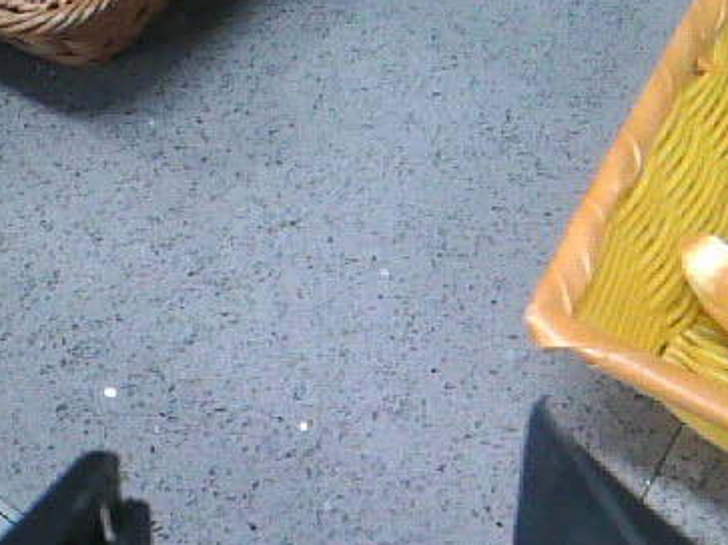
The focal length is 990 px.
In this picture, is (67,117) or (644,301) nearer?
(644,301)

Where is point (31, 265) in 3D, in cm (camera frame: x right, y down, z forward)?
(-13.5, -0.3, 39.5)

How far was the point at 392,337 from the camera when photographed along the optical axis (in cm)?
37.1

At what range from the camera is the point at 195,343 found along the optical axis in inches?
14.64

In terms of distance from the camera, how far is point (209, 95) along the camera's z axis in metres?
0.45

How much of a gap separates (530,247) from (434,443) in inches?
3.66

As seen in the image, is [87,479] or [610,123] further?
[610,123]

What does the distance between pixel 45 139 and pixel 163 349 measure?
0.13 m

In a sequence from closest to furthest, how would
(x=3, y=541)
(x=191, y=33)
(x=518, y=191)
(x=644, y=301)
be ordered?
(x=3, y=541) < (x=644, y=301) < (x=518, y=191) < (x=191, y=33)

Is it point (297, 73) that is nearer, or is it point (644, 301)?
point (644, 301)

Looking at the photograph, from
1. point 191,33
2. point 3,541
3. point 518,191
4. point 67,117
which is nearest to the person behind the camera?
point 3,541

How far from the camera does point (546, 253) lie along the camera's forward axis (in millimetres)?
391

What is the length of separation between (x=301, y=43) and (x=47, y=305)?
175mm

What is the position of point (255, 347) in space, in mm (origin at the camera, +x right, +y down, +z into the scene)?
(-41, 28, 370)

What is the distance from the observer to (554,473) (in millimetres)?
103

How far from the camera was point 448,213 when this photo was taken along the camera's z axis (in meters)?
0.40

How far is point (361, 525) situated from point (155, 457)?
76 mm

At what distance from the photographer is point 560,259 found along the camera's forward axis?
0.30 meters

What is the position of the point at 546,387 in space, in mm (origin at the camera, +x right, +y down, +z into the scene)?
(65, 41, 357)

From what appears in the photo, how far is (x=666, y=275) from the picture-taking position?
0.34m

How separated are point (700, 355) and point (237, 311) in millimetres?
167

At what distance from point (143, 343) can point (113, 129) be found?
0.12 meters

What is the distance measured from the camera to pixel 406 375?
0.36 m
